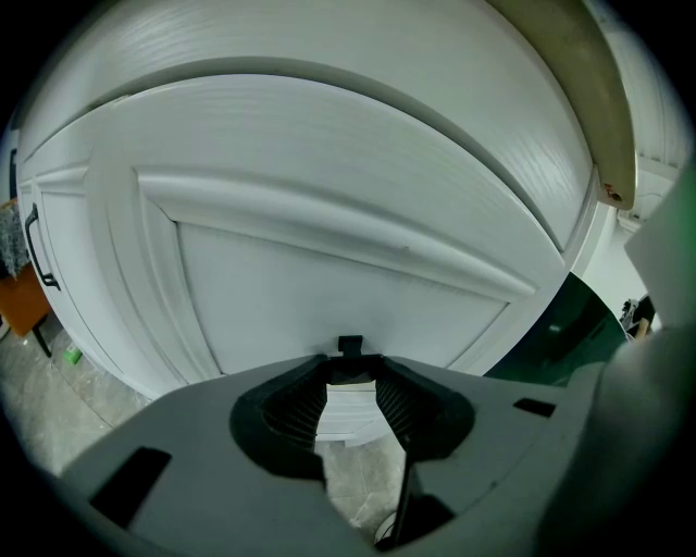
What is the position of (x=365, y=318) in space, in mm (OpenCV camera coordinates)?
(10, 25, 97)

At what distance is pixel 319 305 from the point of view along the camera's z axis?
9.0 centimetres

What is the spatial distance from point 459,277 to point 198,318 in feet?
0.56

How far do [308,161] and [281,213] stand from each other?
20 millimetres

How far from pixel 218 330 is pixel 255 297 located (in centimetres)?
5.0

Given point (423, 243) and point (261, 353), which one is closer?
point (423, 243)

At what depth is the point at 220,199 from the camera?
0.05 meters

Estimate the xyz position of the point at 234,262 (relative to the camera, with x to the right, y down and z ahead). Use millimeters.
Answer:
(-55, -7, 70)

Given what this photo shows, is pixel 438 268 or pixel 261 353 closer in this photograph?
pixel 438 268

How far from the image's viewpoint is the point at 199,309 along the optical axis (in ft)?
0.28

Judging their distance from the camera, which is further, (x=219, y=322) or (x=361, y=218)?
(x=219, y=322)

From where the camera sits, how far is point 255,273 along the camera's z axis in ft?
0.24

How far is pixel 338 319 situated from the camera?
0.315 feet

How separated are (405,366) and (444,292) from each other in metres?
0.05

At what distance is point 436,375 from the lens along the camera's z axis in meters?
0.06

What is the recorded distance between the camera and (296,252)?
7.1 centimetres

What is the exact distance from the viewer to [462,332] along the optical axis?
11.6 cm
